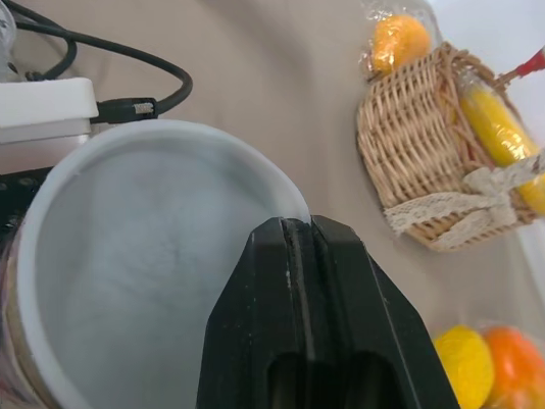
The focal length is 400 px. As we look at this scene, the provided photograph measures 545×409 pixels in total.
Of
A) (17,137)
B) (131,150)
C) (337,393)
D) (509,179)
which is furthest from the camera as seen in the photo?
(509,179)

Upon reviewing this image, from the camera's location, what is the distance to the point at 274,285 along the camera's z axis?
65 millimetres

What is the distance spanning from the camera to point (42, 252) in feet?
0.252

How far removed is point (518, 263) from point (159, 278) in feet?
1.851

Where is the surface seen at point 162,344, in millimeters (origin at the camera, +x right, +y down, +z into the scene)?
(-26, 33, 96)

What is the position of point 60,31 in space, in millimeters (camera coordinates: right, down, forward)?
(-126, -103, 233)

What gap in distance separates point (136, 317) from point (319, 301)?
0.051 m

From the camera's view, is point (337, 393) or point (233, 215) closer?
point (337, 393)

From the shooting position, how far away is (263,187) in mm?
106

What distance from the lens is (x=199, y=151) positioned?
0.100 meters

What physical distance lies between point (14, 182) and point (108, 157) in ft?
0.271

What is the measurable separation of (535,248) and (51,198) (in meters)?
0.626

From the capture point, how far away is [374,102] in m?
0.408

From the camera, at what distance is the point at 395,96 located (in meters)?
0.386

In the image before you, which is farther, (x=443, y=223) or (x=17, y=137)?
(x=443, y=223)

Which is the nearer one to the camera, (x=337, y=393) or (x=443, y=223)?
(x=337, y=393)

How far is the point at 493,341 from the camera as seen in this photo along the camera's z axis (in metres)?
0.371

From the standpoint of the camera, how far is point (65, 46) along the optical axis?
0.259 m

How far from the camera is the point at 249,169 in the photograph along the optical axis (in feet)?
0.341

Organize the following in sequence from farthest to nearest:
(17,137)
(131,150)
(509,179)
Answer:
(509,179), (17,137), (131,150)

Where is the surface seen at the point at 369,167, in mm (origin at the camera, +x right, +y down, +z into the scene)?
(95, -36, 395)

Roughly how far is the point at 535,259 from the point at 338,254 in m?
0.593

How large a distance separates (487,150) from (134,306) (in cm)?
37.3
